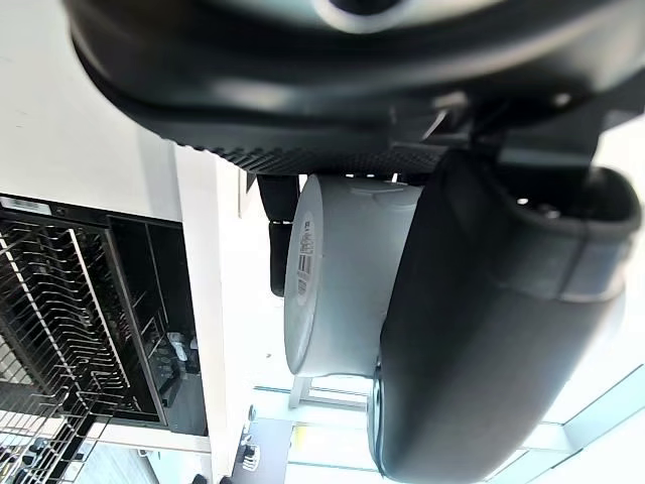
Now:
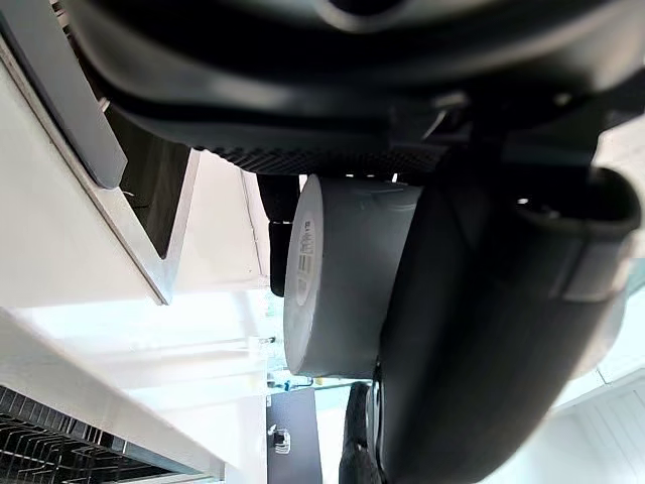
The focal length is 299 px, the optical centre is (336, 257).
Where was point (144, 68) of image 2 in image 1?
on the gripper
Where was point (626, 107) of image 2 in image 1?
on the gripper
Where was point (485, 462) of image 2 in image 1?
on the gripper
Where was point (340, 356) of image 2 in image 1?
moved
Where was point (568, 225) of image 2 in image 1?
on the gripper
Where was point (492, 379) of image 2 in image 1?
on the gripper
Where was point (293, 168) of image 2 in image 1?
on the gripper
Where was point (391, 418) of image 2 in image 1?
on the gripper
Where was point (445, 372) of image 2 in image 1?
on the gripper
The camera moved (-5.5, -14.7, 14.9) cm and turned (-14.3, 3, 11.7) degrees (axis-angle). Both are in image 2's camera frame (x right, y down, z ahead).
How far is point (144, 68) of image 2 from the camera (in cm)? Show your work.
In image 1: it moves with the camera, so can't triangulate
Estimated depth: about 4.3 cm
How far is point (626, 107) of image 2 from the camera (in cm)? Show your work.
In image 1: it moves with the camera, so can't triangulate
Estimated depth: about 4.0 cm
